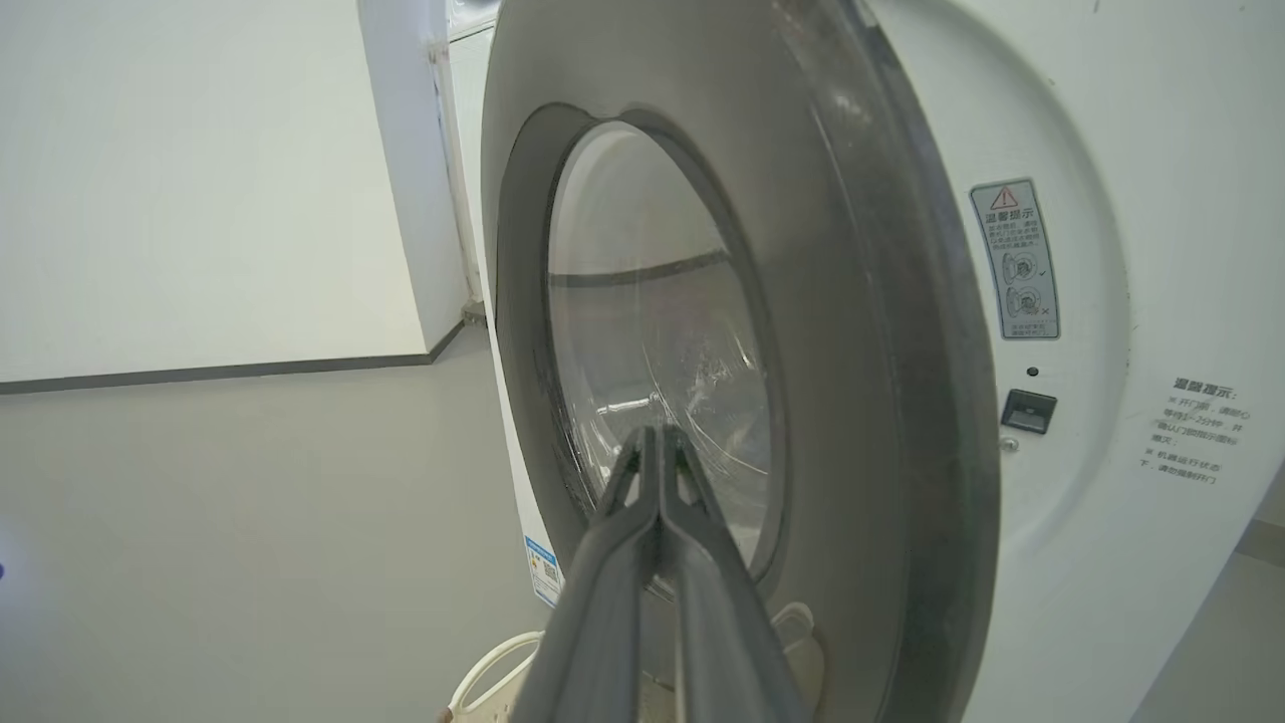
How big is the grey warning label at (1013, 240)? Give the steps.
Physical size ≈ 7.8 cm
Opposite edges: (1000, 183), (1036, 338)
Size in the image = sqrt((1036 - 1000)^2 + (338 - 183)^2) = 159 px
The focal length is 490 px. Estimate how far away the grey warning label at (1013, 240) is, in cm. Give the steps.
Depth = focal length * physical size / size in the image = 490 * 7.8 / 159 = 24.0 cm
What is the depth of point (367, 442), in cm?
115.7
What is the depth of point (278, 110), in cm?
133.2
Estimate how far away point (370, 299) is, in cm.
163.9
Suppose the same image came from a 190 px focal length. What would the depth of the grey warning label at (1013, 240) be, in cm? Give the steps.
Depth = focal length * physical size / size in the image = 190 * 7.8 / 159 = 9.3 cm
